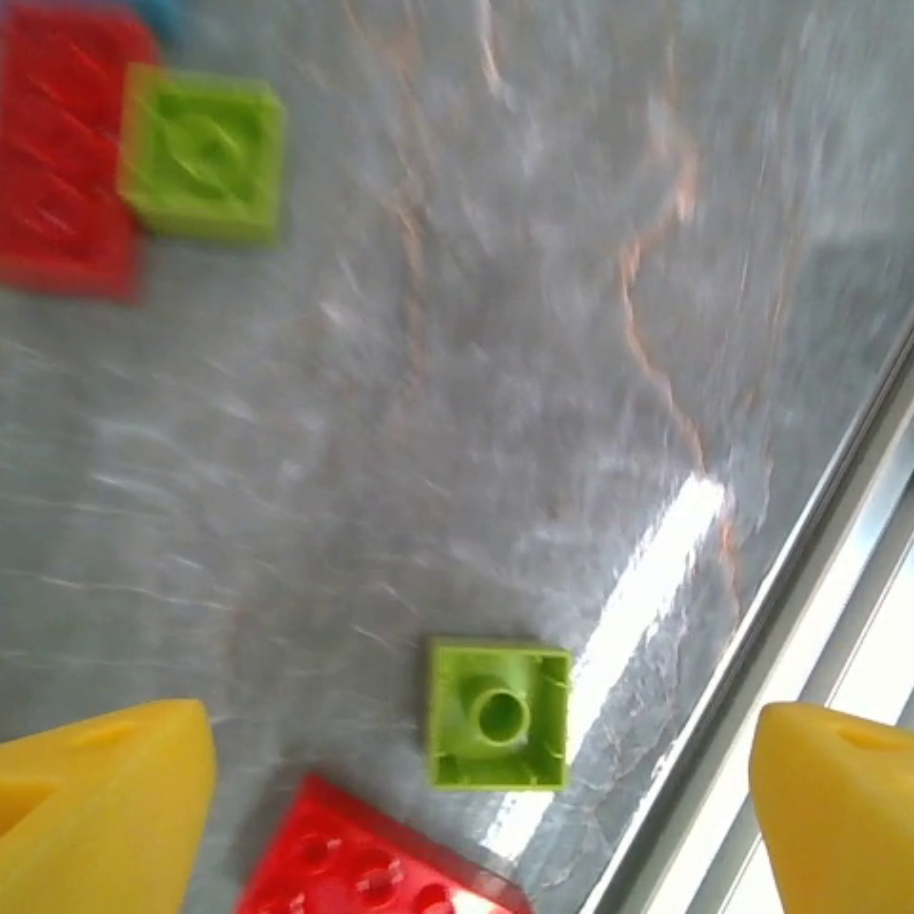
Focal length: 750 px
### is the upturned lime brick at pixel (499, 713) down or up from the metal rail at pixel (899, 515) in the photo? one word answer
Down

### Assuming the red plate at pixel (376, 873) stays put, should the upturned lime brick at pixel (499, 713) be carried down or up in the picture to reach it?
Down

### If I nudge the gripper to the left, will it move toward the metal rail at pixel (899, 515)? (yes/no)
No

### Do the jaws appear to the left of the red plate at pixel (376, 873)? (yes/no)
No

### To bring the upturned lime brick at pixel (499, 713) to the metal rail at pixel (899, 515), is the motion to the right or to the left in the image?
Right

